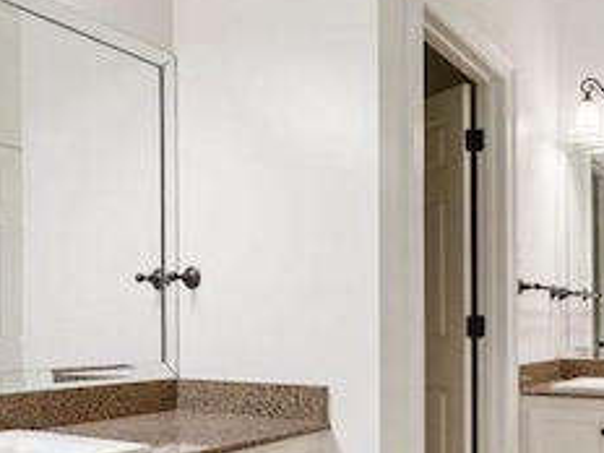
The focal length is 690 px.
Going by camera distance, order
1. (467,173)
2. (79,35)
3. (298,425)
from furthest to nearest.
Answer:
(467,173) → (79,35) → (298,425)

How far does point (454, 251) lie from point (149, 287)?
1.21 m

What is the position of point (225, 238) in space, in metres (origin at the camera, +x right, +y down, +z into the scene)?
(-0.21, 0.05, 2.18)

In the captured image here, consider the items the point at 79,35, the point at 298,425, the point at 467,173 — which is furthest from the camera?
the point at 467,173

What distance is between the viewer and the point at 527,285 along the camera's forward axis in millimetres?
2727

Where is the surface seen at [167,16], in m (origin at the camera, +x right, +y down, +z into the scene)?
(-0.39, -0.64, 2.40)

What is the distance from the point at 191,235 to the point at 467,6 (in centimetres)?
122

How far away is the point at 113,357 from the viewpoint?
2144 mm

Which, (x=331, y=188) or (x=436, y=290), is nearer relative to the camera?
(x=331, y=188)

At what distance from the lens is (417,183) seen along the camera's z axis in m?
2.02

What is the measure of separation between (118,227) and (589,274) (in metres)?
2.10

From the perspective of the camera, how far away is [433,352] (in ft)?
9.35

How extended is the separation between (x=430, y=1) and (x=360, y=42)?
0.40 m

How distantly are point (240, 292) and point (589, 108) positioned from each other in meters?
1.91

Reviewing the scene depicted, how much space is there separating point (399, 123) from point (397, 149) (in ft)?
0.26

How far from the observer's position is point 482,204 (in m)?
2.67

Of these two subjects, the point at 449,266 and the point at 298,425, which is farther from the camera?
the point at 449,266

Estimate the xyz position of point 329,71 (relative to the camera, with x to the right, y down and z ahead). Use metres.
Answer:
(0.10, -0.42, 2.00)

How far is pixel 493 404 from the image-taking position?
2.53 metres

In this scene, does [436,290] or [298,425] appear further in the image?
[436,290]

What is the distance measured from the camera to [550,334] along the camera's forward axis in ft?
9.73

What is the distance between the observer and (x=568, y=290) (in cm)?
304

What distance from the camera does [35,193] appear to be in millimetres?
2079
